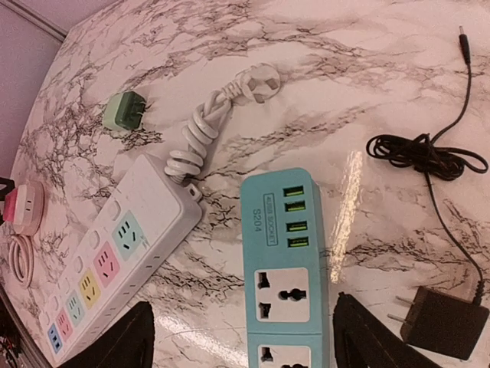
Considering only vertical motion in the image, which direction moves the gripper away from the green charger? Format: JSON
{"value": "down"}
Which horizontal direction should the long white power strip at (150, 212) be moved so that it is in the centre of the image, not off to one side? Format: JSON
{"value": "right"}
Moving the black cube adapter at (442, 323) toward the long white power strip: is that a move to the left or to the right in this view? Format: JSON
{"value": "left"}
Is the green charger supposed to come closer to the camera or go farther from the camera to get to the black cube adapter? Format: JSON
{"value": "closer"}
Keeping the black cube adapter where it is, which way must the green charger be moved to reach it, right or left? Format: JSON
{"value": "right"}
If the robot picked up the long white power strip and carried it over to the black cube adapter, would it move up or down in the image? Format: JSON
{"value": "down"}
